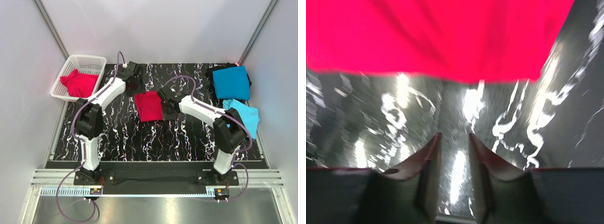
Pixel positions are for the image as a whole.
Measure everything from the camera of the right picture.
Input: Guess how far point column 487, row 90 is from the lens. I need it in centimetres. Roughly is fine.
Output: I'd estimate 19 centimetres.
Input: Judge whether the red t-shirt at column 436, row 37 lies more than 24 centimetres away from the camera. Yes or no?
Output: no
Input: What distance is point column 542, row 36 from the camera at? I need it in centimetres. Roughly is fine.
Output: Its depth is about 16 centimetres.
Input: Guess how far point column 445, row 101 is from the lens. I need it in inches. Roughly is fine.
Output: Depth: 8 inches.
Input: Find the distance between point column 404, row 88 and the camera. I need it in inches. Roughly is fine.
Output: Depth: 8 inches.
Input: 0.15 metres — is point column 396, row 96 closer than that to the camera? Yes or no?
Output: no
